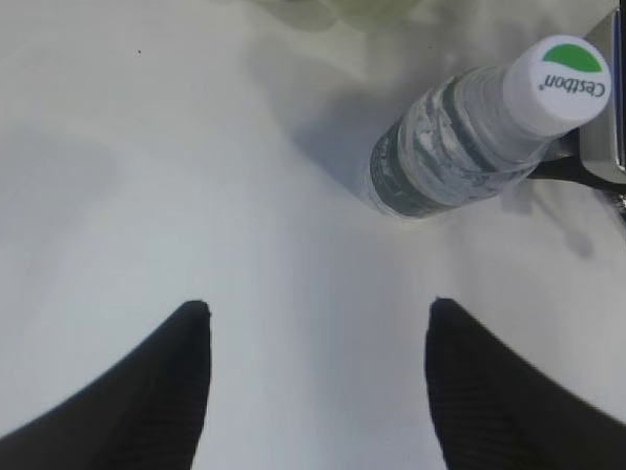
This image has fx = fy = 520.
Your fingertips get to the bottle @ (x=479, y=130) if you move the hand 6.5 centimetres right, 2.4 centimetres up and 10.3 centimetres forward.
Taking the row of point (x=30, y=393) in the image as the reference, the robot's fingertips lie above it.
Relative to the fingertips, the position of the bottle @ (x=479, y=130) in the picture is higher.
